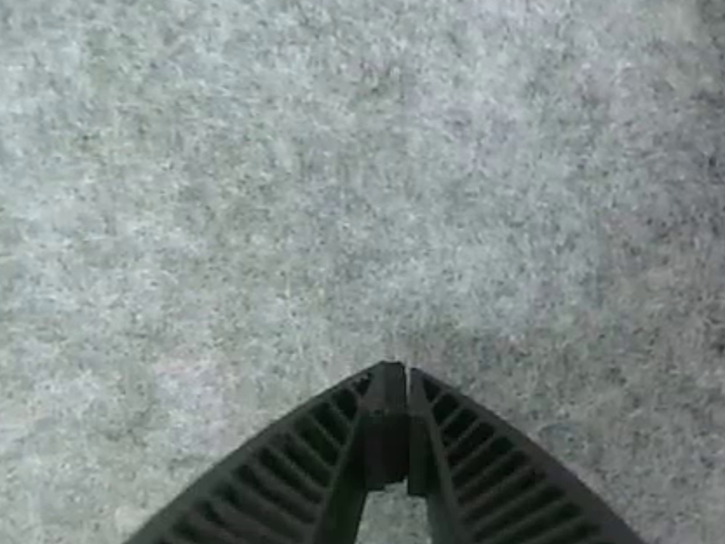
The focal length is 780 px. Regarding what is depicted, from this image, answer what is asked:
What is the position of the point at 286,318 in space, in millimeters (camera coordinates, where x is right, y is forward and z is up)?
(-13, 139, -8)

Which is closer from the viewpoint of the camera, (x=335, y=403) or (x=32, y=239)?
(x=335, y=403)

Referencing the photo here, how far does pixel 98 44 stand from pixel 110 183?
2.5 centimetres

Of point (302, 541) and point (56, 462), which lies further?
point (56, 462)

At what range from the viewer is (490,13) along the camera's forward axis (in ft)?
0.46

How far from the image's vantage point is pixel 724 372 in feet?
0.44

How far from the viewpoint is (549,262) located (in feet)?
0.45

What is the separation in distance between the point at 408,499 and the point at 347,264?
1.65 inches

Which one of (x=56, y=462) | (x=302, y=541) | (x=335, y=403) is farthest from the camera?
(x=56, y=462)

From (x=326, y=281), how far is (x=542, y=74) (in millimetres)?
54

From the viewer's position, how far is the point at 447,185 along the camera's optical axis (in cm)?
14.0

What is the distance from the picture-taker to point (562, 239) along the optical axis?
138 millimetres

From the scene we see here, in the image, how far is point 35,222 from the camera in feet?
0.47

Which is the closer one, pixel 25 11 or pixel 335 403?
pixel 335 403

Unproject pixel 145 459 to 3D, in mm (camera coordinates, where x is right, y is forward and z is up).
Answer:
(-36, 139, -31)

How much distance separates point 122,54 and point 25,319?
48mm

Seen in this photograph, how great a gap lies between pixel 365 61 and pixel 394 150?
0.056 ft

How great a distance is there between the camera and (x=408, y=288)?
0.454ft

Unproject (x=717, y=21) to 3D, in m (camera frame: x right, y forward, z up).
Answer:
(0.066, 0.139, 0.047)

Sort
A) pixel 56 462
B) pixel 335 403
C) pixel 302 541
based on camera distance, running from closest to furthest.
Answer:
pixel 302 541, pixel 335 403, pixel 56 462

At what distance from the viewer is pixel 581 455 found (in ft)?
0.44

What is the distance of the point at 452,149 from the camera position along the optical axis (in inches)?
5.51
